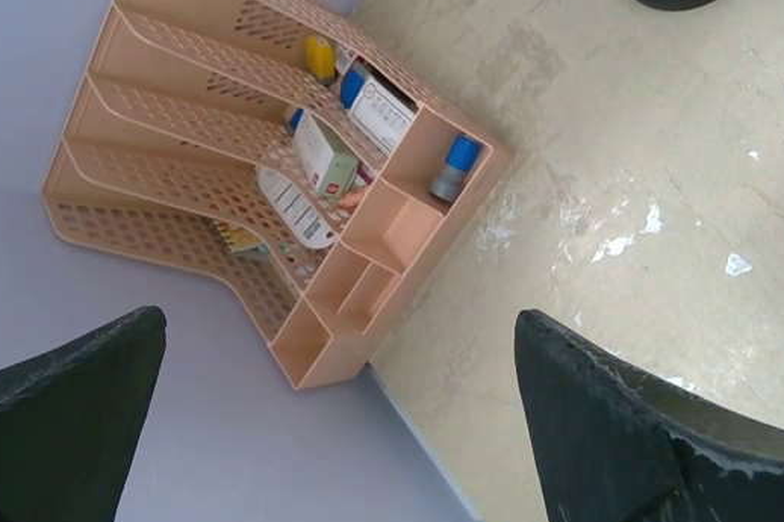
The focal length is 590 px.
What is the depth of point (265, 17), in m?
0.691
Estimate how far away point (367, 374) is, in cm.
70.5
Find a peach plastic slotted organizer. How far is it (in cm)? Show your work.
Pixel: (191, 24)
Edge pixels: (93, 57), (429, 272)
Size in the image = sqrt((429 - 93)^2 + (272 - 57)^2) = 399 px
Real size ≈ 41.8 cm
Distance = focal length * real size / size in the image = 590 * 41.8 / 399 = 61.8 cm
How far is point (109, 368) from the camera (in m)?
0.116
